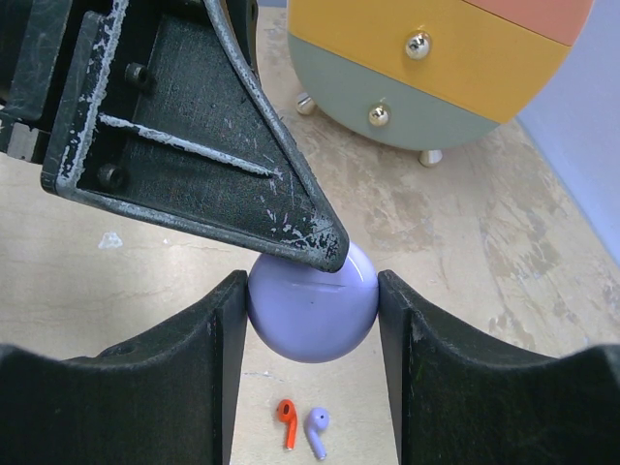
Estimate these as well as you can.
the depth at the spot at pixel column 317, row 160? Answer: Around 40.3 centimetres
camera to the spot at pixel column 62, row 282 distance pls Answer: Around 28.1 centimetres
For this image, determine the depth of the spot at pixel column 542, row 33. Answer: Around 28.5 centimetres
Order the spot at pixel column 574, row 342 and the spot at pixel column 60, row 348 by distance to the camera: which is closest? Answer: The spot at pixel column 60, row 348
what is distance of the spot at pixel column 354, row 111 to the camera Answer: Around 38.4 centimetres
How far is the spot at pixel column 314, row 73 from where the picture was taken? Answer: Around 36.4 centimetres
